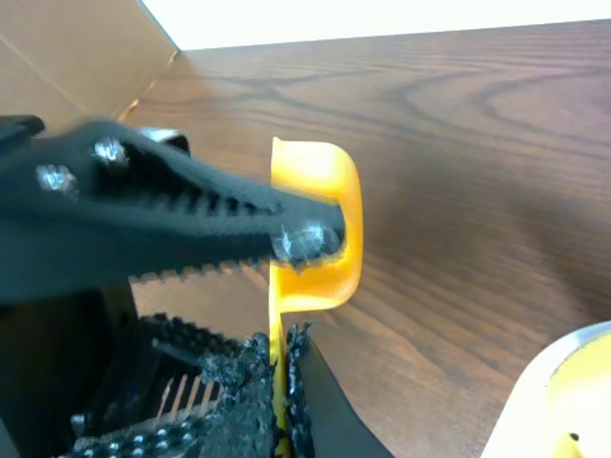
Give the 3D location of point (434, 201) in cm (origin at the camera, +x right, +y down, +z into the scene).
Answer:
(10.9, -2.3, 36.4)

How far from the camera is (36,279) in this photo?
70mm

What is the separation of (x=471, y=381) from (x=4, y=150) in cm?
28.7

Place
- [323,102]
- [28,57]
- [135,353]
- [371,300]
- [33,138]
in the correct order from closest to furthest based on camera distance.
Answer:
1. [33,138]
2. [135,353]
3. [371,300]
4. [323,102]
5. [28,57]

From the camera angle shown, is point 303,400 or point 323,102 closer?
point 303,400

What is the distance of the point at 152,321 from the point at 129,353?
1.6 centimetres

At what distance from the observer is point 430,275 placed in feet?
1.082

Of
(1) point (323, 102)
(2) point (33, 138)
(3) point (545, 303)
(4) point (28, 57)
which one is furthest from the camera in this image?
(4) point (28, 57)

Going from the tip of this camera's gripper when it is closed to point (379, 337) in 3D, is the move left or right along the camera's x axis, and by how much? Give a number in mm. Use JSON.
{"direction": "right", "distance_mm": 65}

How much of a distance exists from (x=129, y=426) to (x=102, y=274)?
0.211 feet

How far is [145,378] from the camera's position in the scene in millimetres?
129

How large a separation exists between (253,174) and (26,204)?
427 mm

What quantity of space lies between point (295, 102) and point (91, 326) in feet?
1.471

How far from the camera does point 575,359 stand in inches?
7.41

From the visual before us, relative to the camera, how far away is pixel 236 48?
0.688 meters

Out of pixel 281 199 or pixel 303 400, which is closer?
pixel 303 400

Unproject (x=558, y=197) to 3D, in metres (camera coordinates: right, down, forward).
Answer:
(0.186, -0.023, 0.321)

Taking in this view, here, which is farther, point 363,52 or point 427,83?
point 363,52

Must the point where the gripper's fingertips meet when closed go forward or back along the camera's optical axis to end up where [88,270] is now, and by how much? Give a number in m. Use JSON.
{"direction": "back", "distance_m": 0.022}

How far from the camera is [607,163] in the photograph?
1.047 ft

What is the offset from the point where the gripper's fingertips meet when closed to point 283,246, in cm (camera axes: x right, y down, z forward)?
(0.4, -3.1, -0.6)

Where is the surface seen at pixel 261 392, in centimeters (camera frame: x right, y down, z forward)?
(-0.8, 2.9, 7.3)

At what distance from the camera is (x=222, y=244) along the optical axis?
0.082m

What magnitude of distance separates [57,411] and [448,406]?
0.243 metres

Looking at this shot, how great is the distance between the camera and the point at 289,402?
7.0 centimetres

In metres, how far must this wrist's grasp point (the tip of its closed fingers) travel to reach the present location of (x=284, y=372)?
0.013

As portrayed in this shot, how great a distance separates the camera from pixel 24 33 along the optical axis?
0.592 meters
